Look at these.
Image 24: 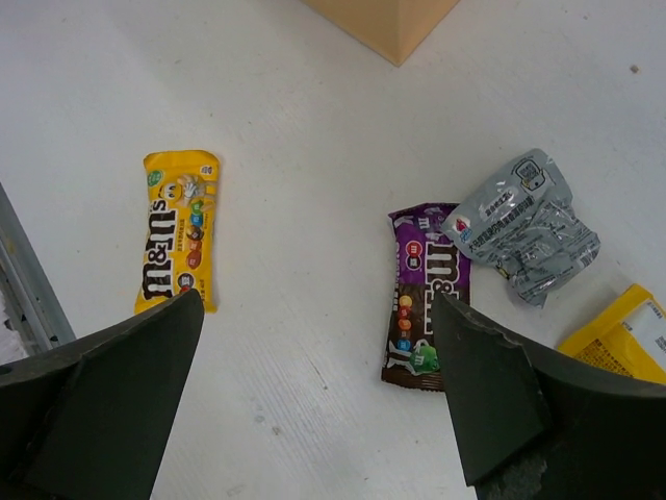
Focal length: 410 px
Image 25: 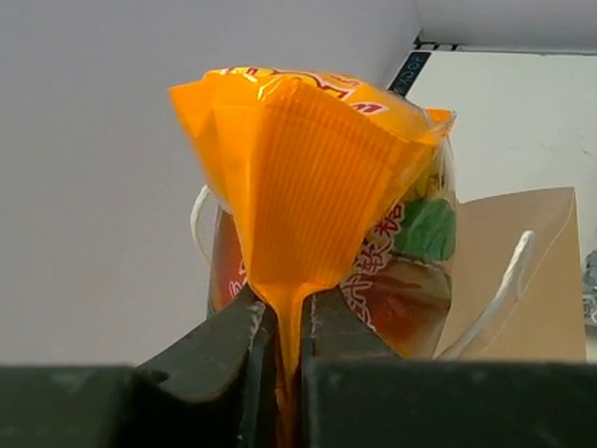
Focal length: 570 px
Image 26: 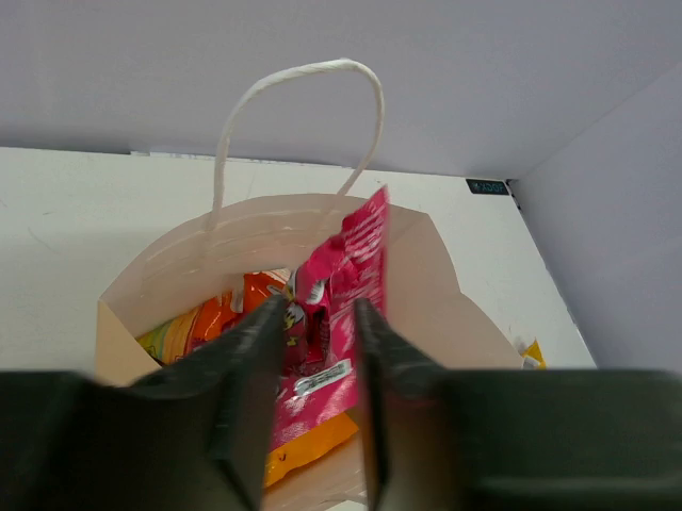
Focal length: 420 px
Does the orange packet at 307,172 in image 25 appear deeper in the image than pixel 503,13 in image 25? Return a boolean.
false
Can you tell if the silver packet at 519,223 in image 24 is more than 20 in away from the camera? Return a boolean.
false
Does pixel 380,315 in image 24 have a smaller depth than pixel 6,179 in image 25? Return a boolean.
true
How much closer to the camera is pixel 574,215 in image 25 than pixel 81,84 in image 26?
5.7 in
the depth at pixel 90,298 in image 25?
19.9 in
